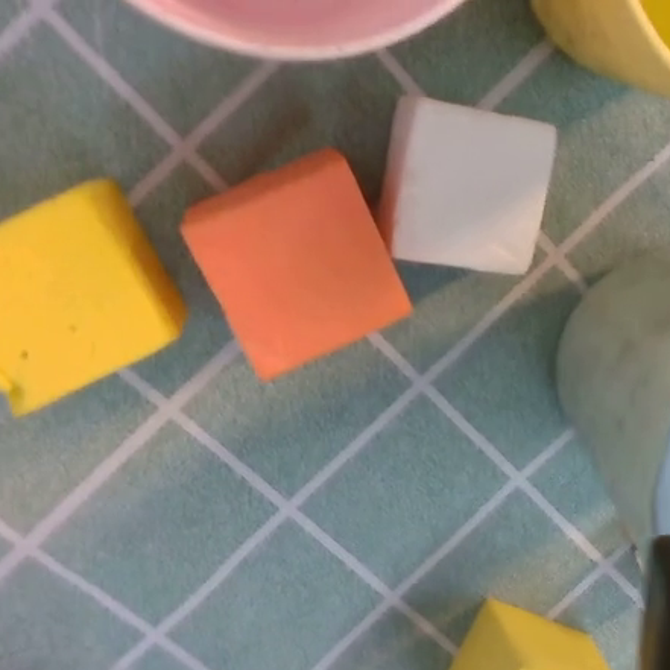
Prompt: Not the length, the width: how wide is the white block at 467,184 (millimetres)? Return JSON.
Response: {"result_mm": 35}

